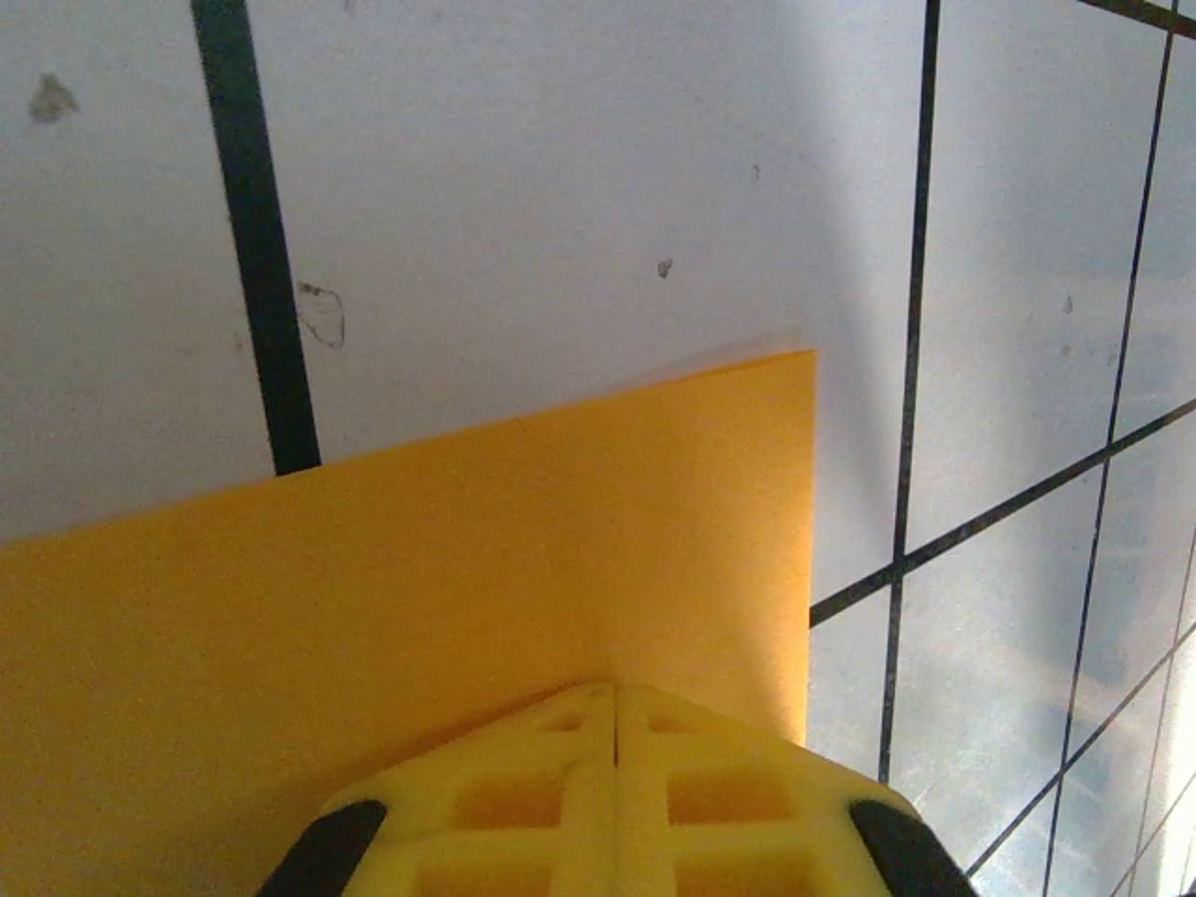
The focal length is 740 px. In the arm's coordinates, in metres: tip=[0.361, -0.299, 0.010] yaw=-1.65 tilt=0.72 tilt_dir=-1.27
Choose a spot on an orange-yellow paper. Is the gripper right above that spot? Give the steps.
Orange-yellow paper: pixel (217, 658)
Spot straight below the gripper: (604, 721)
Error right in the image ≈ -0.043 m
Error up in the image ≈ 0.023 m
Image right, in the arm's axes = (cos(yaw), sin(yaw)) = (cos(-1.65), sin(-1.65)) = (-0.079, -0.997)
Image up, in the arm's axes = (-sin(yaw), cos(yaw)) = (0.997, -0.079)
Move = error right · image right + error up · image up = -0.043 · (-0.079, -0.997) + 0.023 · (0.997, -0.079) = (0.026, 0.041) m
Target = tip + move = (0.361, -0.299) + (0.026, 0.041) = (0.387, -0.258) m
Distance to move = √(0.026² + 0.041²) = 0.049 m
Lined up (within 0.02 m)? 0.049 ≥ 0.02, so no
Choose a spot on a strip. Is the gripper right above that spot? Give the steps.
Strip: pixel (230, 129)
Spot straight below the gripper: (604, 721)
Error right in the image ≈ -0.037 m
Error up in the image ≈ 0.065 m
Image right, in the arm's axes = (cos(yaw), sin(yaw)) = (cos(-1.65), sin(-1.65)) = (-0.079, -0.997)
Image up, in the arm's axes = (-sin(yaw), cos(yaw)) = (0.997, -0.079)
Move = error right · image right + error up · image up = -0.037 · (-0.079, -0.997) + 0.065 · (0.997, -0.079) = (0.068, 0.032) m
Target = tip + move = (0.361, -0.299) + (0.068, 0.032) = (0.429, -0.267) m
Distance to move = √(0.068² + 0.032²) = 0.075 m
Lined up (within 0.02 m)? 0.075 ≥ 0.02, so no
